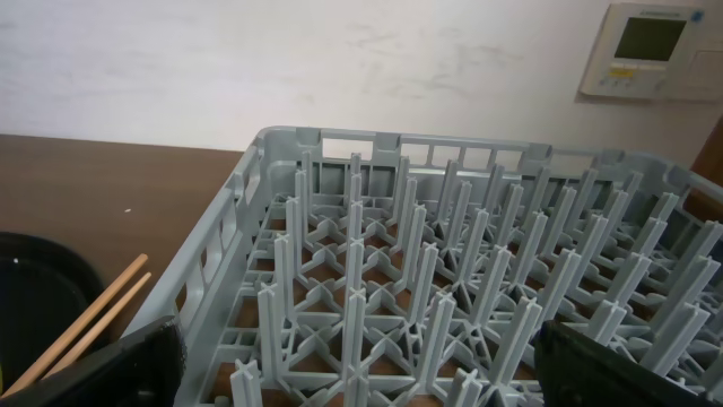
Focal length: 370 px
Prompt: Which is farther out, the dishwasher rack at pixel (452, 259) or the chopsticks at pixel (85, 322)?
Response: the dishwasher rack

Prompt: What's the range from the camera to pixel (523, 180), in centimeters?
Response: around 45.7 centimeters

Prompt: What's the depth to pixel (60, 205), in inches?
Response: around 17.5 inches

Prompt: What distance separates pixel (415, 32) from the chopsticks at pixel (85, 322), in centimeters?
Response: around 52.8 centimeters

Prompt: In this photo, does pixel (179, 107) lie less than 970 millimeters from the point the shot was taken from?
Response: yes

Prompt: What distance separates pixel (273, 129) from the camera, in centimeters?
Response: around 43.3 centimeters

